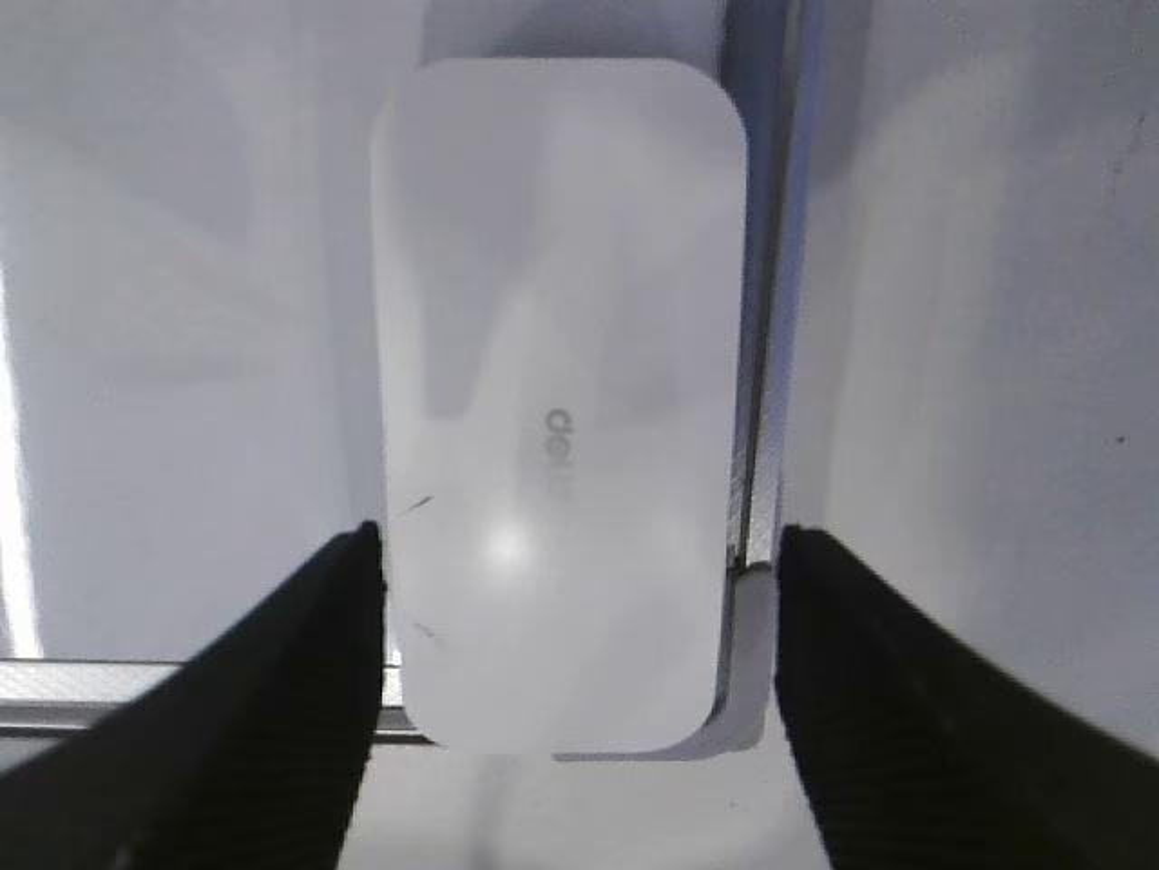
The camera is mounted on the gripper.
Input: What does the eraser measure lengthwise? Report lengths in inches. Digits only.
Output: 5.2
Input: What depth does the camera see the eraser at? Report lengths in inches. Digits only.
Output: 6.0
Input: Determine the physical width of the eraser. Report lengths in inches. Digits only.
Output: 2.4
